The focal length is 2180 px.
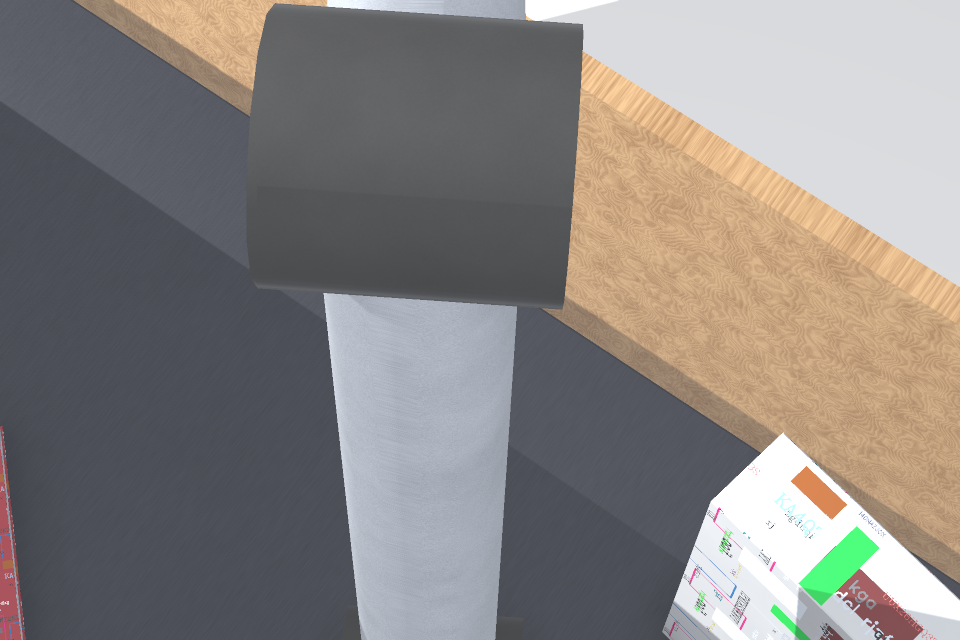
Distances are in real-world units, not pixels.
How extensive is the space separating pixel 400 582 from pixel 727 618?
1.007 ft

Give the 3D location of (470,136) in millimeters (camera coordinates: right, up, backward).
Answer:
(-3, 58, -691)

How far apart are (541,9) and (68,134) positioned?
0.880 meters

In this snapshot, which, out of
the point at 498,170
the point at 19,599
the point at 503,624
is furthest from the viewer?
the point at 19,599

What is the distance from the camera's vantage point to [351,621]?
1.270 metres

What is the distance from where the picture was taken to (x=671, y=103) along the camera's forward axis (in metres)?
2.274

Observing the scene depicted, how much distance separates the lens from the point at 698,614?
1.307m

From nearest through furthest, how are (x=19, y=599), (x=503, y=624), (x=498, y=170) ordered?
(x=498, y=170)
(x=503, y=624)
(x=19, y=599)

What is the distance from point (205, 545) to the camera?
142.5cm

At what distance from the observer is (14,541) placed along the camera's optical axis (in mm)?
1424

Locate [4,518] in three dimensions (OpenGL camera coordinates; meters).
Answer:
(-0.308, -0.128, -1.412)

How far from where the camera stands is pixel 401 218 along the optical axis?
698 mm

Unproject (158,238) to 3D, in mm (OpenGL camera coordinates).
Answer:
(-222, 56, -1504)

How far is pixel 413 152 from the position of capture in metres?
0.692

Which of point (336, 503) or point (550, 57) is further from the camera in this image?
point (336, 503)

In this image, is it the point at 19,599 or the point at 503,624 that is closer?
the point at 503,624

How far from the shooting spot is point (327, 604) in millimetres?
1412

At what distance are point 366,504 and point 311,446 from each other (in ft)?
1.642

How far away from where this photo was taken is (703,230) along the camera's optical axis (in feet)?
4.340

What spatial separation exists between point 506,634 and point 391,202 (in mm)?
614

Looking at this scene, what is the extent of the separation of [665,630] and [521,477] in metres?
0.140

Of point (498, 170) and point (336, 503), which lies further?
point (336, 503)

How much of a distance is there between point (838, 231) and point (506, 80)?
22.54 inches
